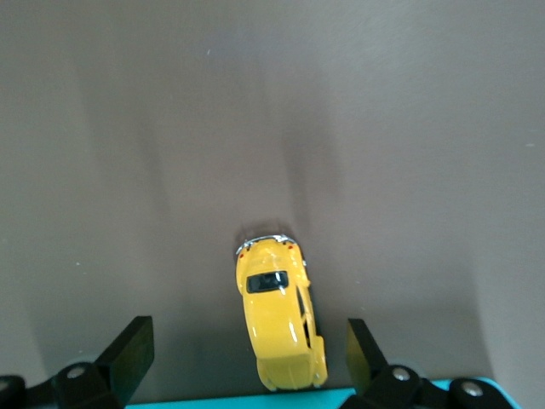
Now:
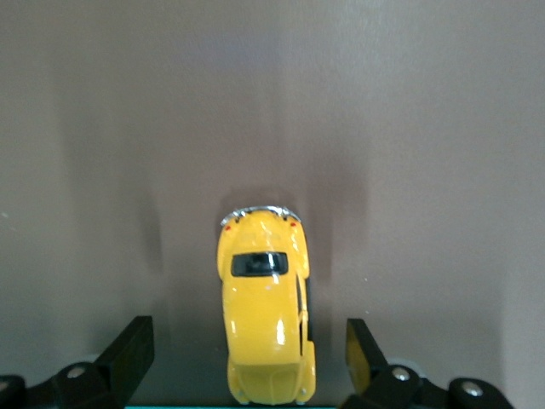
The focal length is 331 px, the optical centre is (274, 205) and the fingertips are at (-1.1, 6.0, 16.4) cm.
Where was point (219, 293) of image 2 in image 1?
[242, 305]
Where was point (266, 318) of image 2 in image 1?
[276, 321]
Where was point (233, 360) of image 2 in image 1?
[257, 355]
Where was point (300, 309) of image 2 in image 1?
[302, 312]
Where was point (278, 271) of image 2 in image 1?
[282, 285]
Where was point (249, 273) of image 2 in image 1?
[260, 289]
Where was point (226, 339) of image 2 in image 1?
[250, 341]
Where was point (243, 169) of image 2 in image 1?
[248, 208]
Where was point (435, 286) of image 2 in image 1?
[416, 282]
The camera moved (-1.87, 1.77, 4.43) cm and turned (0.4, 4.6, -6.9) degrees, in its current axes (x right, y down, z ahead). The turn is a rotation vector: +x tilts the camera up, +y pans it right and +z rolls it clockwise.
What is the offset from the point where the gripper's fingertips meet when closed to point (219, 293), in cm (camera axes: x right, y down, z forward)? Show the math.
Match in image 1: (242, 305)
Lens distortion: small
Without the rotation = (242, 305) rotated by (-0.4, -4.6, 6.9) degrees = (203, 303)
Shift in x = 203 - 219 = -16 px
Pixels from centre = 203 - 274 = -71 px
Depth = (focal length × move right - pixels from centre × move ahead) / shift = (331 × (-1.87) - (-71) × 4.43) / (-16) = (-618.97 - (-314.53)) / (-16) = -304.44 / (-16) = 19.0 cm
Right of the camera = (x - centre x) × depth / focal length = (219 - 274) × 19.0 / 331 = -3.2 cm
Down from the camera = (y - centre y) × depth / focal length = (293 - 205) × 19.0 / 331 = 5.1 cm
From the fingertips = (right, down, depth) - fingertips = (-3.2, 5.1, 19.0) - (-1.1, 6.0, 16.4) = (-2.1, -0.9, 2.6) cm
Between the fingers? no
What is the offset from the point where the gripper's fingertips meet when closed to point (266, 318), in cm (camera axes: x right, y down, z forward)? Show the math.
Match in image 1: (276, 321)
Lens distortion: small
Without the rotation = (276, 321) rotated by (-0.4, -4.6, 6.9) degrees = (235, 322)
Shift in x = 235 - 266 = -31 px
Pixels from centre = 235 - 274 = -39 px
Depth = (focal length × move right - pixels from centre × move ahead) / shift = (331 × (-1.87) - (-39) × 4.43) / (-31) = (-618.97 - (-172.77)) / (-31) = -446.2 / (-31) = 14.4 cm
Right of the camera = (x - centre x) × depth / focal length = (266 - 274) × 14.4 / 331 = -0.3 cm
Down from the camera = (y - centre y) × depth / focal length = (318 - 205) × 14.4 / 331 = 4.9 cm
From the fingertips = (right, down, depth) - fingertips = (-0.3, 4.9, 14.4) - (-1.1, 6.0, 16.4) = (0.8, -1.1, -2.0) cm
Between the fingers? maybe
